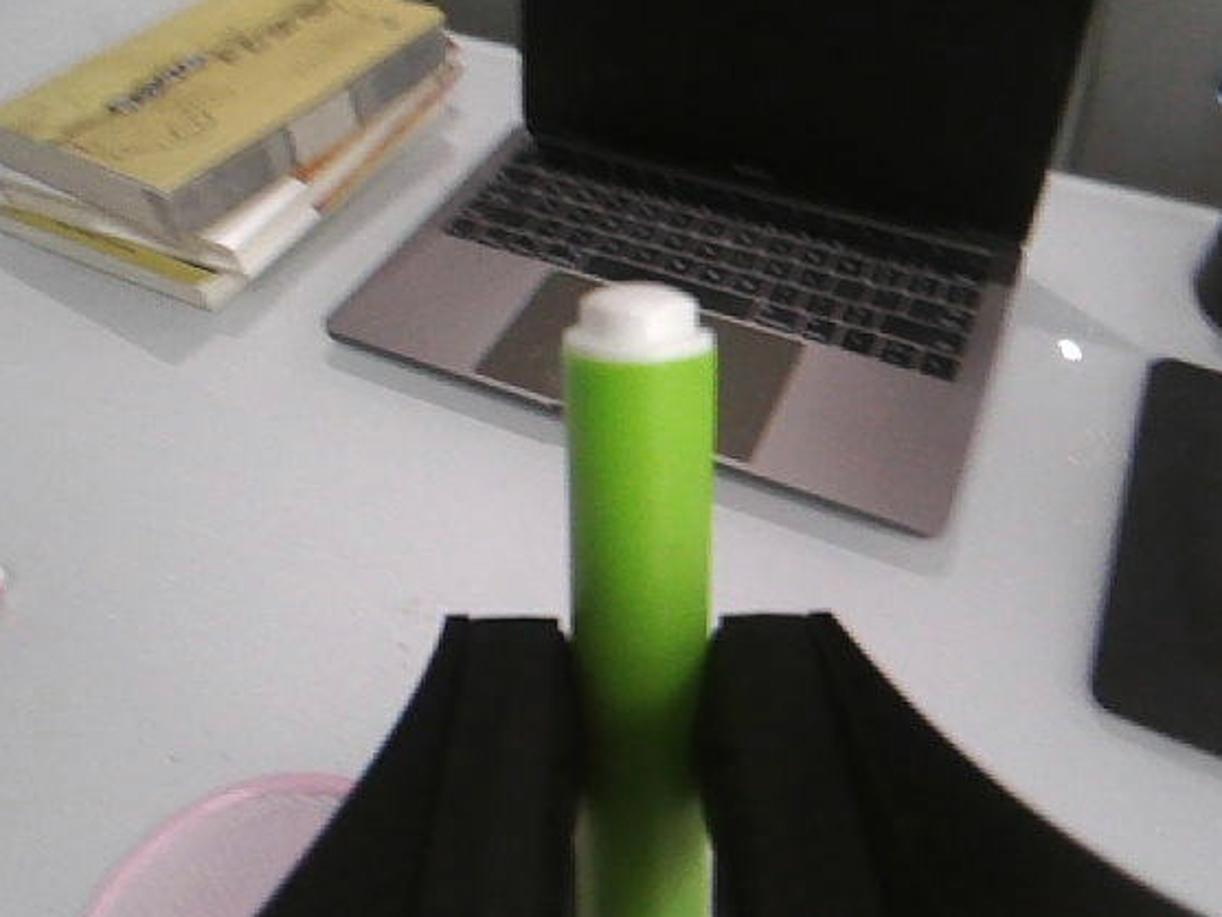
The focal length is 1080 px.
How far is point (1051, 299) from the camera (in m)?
0.562
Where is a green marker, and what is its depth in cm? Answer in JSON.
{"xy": [637, 356], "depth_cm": 9.4}
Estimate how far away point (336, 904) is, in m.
0.073
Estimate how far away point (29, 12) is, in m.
0.785
